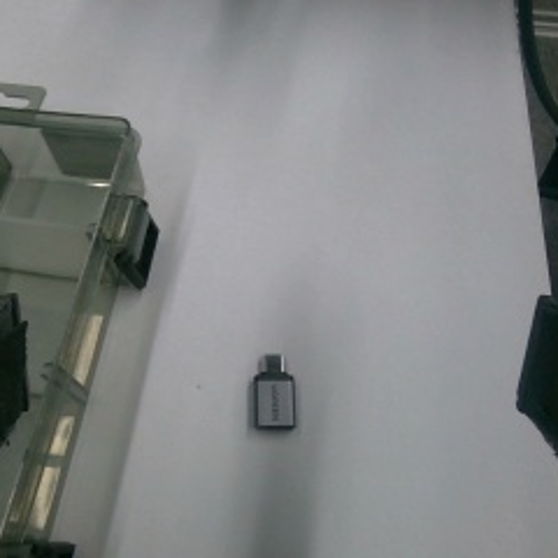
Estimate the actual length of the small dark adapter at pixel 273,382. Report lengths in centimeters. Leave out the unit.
2.7
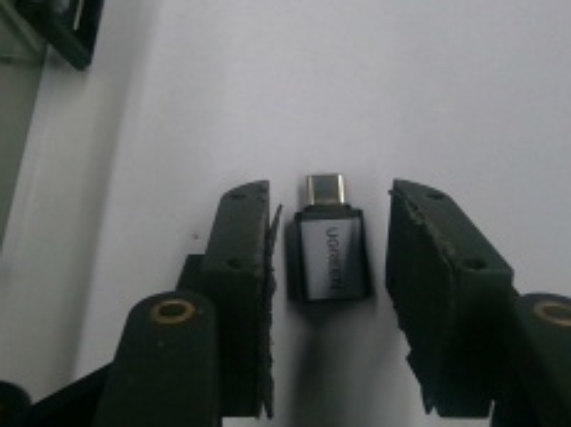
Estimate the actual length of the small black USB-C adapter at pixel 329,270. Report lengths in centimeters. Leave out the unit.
2.7
